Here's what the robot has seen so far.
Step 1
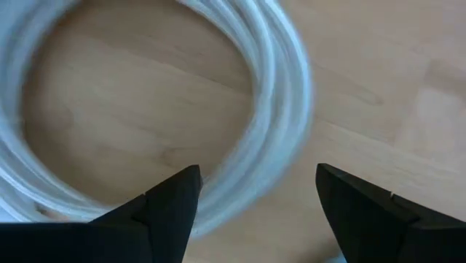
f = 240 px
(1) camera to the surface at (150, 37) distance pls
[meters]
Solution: 0.108 m
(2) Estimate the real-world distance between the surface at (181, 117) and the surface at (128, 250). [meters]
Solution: 0.074 m
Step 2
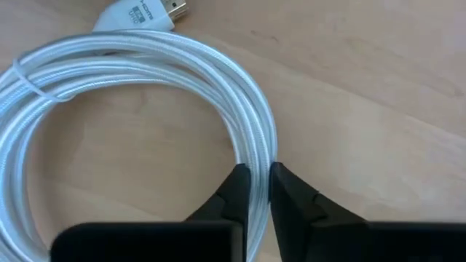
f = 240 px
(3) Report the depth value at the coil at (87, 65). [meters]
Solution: 0.097 m
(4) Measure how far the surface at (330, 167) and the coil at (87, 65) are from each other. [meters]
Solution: 0.123 m
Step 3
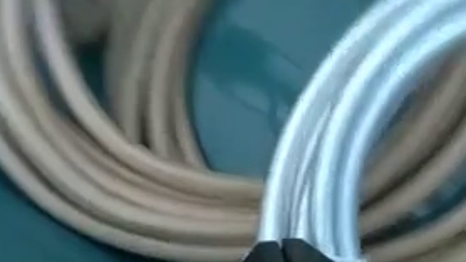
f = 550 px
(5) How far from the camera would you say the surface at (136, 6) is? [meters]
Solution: 0.155 m
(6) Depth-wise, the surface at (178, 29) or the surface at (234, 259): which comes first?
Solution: the surface at (234, 259)
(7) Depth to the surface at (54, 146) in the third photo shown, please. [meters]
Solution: 0.133 m
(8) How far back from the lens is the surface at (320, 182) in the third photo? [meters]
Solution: 0.113 m
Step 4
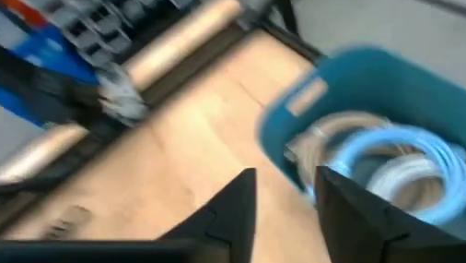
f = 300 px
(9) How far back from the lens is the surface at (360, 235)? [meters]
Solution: 0.068 m
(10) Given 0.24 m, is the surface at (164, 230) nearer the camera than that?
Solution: no
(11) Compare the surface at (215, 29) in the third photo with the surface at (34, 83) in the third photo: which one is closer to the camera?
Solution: the surface at (34, 83) in the third photo
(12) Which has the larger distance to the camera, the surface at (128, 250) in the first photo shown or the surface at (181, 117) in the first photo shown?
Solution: the surface at (181, 117) in the first photo shown
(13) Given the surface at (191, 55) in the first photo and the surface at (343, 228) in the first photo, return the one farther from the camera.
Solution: the surface at (191, 55) in the first photo
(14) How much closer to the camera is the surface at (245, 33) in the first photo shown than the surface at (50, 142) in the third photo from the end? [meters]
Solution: 0.021 m
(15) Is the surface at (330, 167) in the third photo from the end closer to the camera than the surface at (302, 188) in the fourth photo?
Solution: yes
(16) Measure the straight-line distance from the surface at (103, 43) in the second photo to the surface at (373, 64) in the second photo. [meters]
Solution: 0.123 m
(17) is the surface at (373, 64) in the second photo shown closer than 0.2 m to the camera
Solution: yes
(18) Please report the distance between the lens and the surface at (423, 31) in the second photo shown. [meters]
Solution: 0.112 m
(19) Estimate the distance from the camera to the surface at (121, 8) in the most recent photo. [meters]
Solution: 1.999 m
